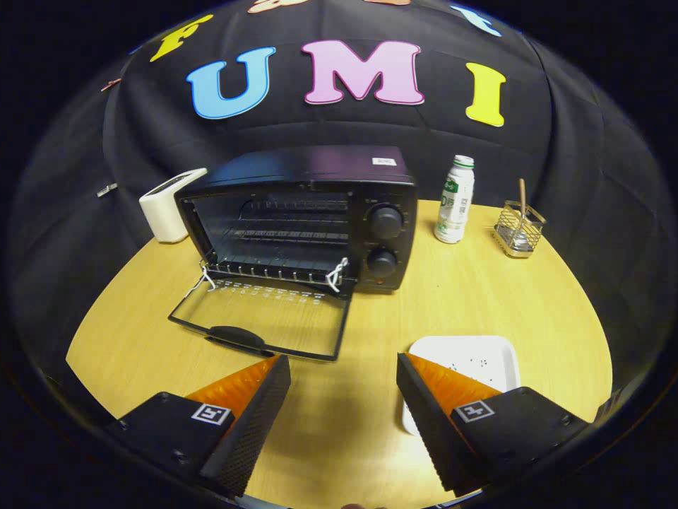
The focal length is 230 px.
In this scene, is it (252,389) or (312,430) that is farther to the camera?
(312,430)

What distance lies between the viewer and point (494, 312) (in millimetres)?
292

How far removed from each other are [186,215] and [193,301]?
0.17 m

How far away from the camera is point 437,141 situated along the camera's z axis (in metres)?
0.61

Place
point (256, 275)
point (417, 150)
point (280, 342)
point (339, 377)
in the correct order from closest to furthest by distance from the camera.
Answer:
point (339, 377)
point (280, 342)
point (256, 275)
point (417, 150)

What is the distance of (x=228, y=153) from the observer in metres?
0.65

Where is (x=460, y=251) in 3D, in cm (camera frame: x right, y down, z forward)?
(24.3, -0.9, 42.1)

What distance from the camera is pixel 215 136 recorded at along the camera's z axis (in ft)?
1.96

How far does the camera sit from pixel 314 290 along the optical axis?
354 millimetres

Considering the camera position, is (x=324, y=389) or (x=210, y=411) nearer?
(x=210, y=411)

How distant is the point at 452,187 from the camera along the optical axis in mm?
385

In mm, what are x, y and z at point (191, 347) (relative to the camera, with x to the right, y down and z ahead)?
(-228, 159, 273)

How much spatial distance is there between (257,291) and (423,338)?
0.26 m

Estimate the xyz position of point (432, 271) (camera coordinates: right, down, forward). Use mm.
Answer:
(163, 34, 380)

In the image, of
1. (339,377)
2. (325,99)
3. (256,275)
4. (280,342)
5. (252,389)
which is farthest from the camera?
(325,99)

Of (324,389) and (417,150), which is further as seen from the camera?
(417,150)

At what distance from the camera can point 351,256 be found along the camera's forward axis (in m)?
0.30

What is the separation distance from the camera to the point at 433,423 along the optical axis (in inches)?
2.57

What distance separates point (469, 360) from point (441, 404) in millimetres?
219

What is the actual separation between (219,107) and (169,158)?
299 millimetres

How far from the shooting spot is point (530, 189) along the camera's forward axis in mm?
672

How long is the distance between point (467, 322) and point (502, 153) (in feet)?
2.40

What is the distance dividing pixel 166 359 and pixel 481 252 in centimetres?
62.1
